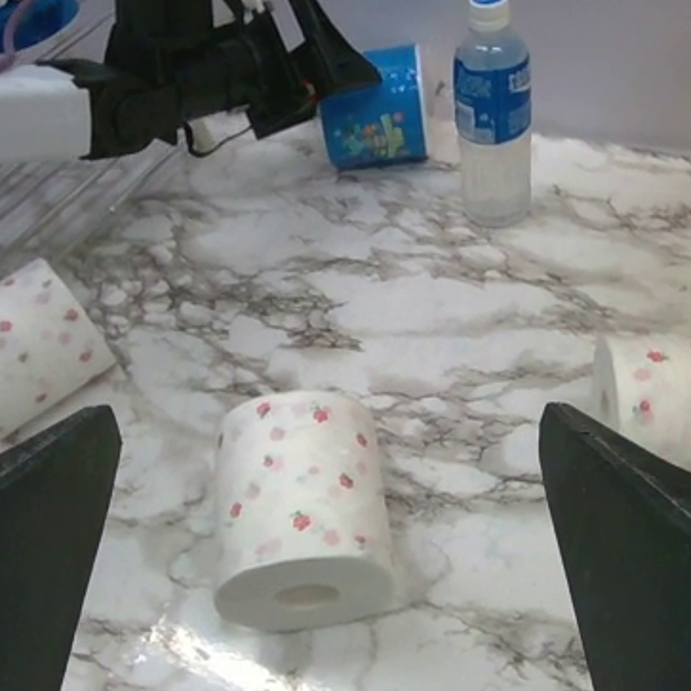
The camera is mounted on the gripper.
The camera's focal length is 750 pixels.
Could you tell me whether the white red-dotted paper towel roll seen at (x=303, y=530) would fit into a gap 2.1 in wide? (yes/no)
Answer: no
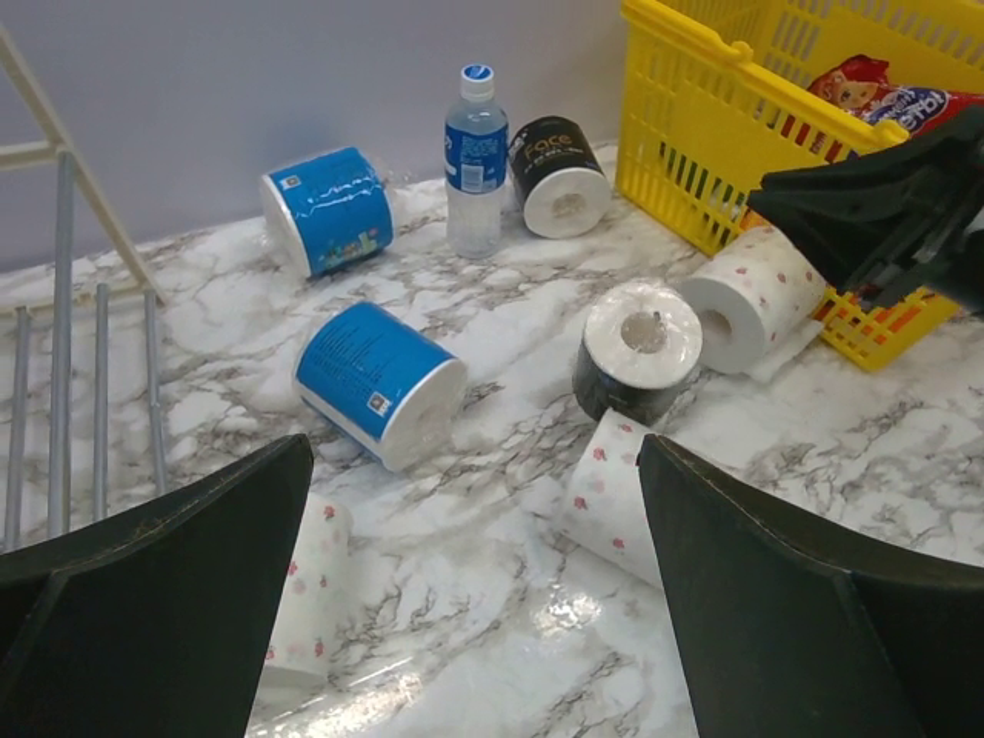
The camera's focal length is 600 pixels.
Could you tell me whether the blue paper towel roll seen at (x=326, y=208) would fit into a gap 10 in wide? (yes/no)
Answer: yes
